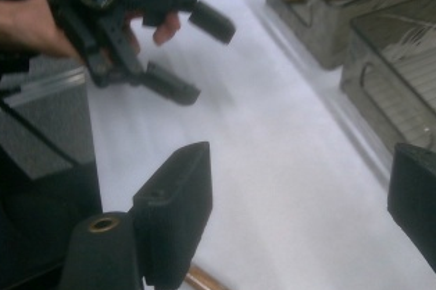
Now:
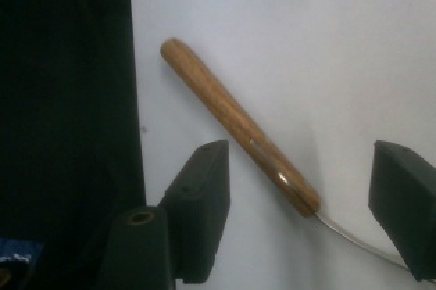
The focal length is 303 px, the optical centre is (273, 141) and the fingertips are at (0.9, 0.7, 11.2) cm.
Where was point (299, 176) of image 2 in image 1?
[218, 285]
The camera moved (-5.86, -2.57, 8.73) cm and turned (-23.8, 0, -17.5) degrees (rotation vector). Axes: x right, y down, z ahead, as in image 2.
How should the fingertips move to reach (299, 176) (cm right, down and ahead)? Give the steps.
Match in image 1: (218, 285)
Lens distortion: small
Corrected for the turn = (218, 285) rotated by (23.8, 0, 17.5) degrees = (204, 131)
Parallax in x = 204 - 299 = -95 px
Pixels from centre = 204 - 273 = -69 px
Depth = (focal length * move right - pixels from centre * move ahead) / parallax = (303 * (-5.86) - (-69) * 8.73) / (-95) = (-1775.58 - (-602.37)) / (-95) = -1173.21 / (-95) = 12.3 cm
Right of the camera = (x - centre x) * depth / focal length = (299 - 273) * 12.3 / 303 = 1.1 cm
Down from the camera = (y - centre y) * depth / focal length = (176 - 141) * 12.3 / 303 = 1.4 cm
From the fingertips = (right, down, depth) - fingertips = (1.1, 1.4, 12.3) - (0.9, 0.7, 11.2) = (0.2, 0.7, 1.1) cm
Between the fingers? maybe
